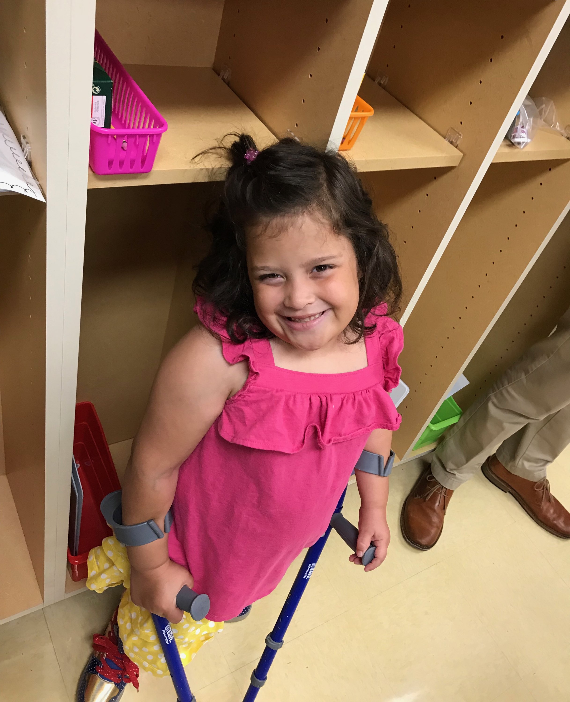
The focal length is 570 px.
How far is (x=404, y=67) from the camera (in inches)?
45.9

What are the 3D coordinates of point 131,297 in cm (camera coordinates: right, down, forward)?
(-38, -13, 141)

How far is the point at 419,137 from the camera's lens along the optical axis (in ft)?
3.54

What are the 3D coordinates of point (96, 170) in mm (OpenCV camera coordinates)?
(-230, -219, 695)

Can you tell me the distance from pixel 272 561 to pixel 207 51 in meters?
0.93

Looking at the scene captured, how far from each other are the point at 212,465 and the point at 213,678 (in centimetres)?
76

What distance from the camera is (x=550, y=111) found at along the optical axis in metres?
1.28

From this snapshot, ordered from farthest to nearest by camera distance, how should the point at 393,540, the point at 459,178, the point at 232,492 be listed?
the point at 393,540, the point at 459,178, the point at 232,492

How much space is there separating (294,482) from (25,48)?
2.28ft

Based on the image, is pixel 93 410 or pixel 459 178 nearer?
pixel 459 178

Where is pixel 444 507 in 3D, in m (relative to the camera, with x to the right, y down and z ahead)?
(0.52, 0.51, 1.85)

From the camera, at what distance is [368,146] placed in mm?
965

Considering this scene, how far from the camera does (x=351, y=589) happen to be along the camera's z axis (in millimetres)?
1635

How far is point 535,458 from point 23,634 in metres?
1.62

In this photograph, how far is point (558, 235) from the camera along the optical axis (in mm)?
1628

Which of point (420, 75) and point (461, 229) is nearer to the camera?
point (420, 75)

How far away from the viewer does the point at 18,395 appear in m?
1.11

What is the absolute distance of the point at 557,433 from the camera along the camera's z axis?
182cm

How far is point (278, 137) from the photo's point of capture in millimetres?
902

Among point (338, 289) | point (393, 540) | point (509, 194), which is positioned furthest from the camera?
point (393, 540)

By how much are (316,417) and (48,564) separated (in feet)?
2.44

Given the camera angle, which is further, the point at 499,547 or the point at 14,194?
the point at 499,547

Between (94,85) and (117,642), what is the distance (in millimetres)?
1155
